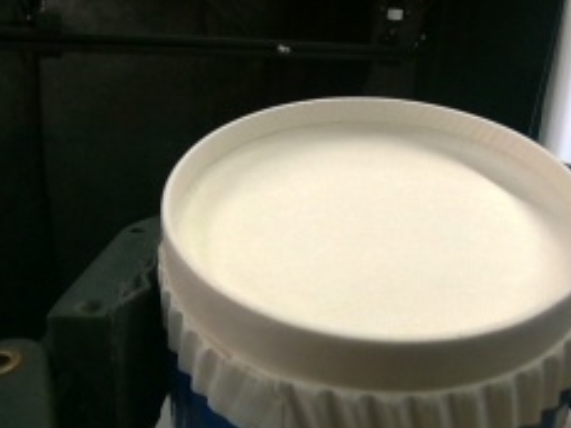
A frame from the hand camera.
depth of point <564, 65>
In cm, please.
157.2 cm
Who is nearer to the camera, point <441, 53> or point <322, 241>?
Point <322, 241>
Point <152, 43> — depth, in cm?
116.2 cm
